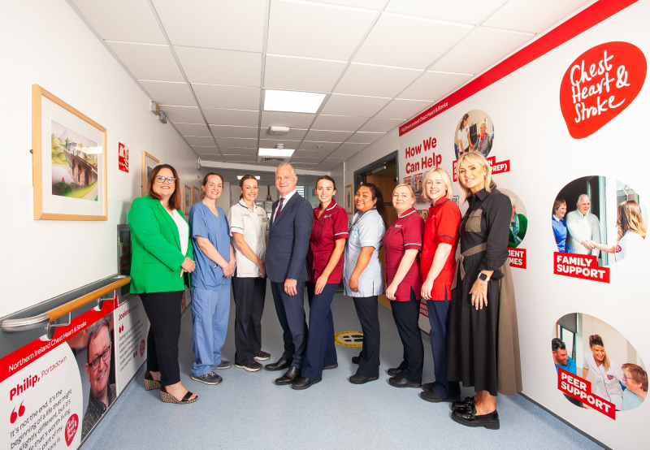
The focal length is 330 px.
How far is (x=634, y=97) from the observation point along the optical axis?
5.67 feet

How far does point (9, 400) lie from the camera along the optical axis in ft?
4.35

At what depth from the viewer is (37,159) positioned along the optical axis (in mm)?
1554

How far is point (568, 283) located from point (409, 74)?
208cm

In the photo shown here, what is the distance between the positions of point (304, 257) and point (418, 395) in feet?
4.35

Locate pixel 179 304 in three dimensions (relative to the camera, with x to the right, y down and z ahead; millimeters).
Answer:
(-1019, 554, 2316)

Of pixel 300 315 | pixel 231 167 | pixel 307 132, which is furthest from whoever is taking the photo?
pixel 231 167

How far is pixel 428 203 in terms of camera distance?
12.7ft

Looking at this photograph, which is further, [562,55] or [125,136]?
[125,136]

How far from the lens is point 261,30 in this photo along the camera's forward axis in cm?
229

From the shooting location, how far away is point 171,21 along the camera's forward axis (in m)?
2.16

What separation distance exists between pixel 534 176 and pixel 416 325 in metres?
1.36

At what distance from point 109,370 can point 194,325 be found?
0.59 m

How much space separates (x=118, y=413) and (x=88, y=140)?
1802 mm

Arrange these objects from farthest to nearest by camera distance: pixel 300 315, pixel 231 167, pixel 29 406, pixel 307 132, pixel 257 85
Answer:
pixel 231 167 → pixel 307 132 → pixel 257 85 → pixel 300 315 → pixel 29 406

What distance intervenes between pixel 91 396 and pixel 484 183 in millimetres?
2725

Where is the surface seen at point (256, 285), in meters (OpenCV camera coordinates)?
(-0.60, 0.52, 2.87)

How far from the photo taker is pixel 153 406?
7.59ft

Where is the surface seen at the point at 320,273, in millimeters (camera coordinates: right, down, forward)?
(-35, 380, 2605)

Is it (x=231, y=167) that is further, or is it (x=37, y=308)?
(x=231, y=167)

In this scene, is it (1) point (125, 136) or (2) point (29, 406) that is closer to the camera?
(2) point (29, 406)

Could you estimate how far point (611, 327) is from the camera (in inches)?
72.9

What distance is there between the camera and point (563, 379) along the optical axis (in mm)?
2125
